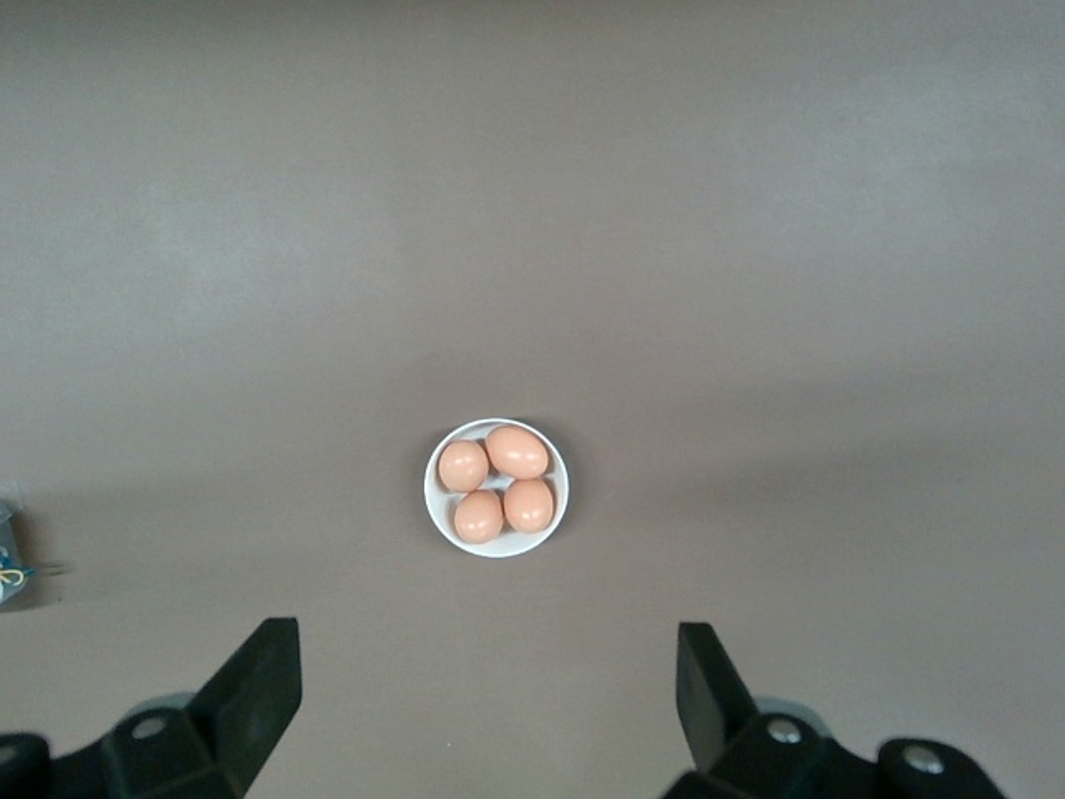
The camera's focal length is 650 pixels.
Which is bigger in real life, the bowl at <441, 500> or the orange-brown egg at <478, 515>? The bowl
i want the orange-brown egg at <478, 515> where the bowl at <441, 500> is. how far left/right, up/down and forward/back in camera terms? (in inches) Left 1.3 in, then up 0.4 in, then forward 0.8 in
